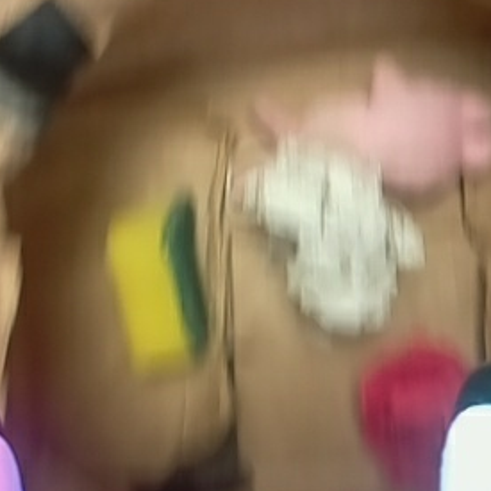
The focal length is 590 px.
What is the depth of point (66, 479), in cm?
23.5
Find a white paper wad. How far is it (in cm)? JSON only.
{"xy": [332, 233], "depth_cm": 19.2}
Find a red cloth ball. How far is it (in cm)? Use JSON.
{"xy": [411, 393], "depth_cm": 20.7}
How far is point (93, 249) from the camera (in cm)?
24.5
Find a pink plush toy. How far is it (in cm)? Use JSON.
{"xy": [407, 125], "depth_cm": 21.4}
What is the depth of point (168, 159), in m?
0.247
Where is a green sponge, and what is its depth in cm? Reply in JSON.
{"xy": [158, 284], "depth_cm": 20.8}
